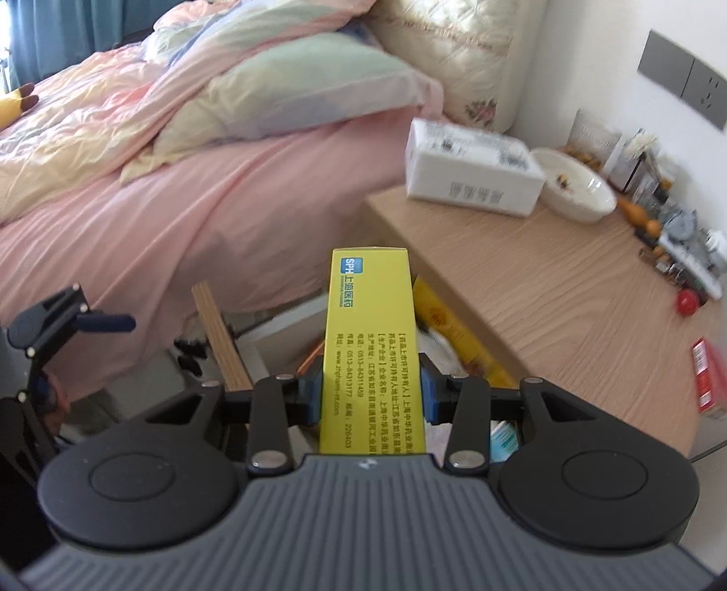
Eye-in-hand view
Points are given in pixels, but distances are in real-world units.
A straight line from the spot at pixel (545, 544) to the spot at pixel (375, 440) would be 6.8cm long.
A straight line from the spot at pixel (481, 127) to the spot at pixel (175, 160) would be 49.4cm long.
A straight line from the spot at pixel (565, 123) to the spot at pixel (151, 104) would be 67.9cm long.
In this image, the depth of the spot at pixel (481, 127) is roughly 53.2cm.
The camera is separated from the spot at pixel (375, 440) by 9.7cm.
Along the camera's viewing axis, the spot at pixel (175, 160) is 36.7cm out.
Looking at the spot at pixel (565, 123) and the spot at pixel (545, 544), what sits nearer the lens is the spot at pixel (545, 544).
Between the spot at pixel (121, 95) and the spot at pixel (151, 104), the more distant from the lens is the spot at pixel (121, 95).
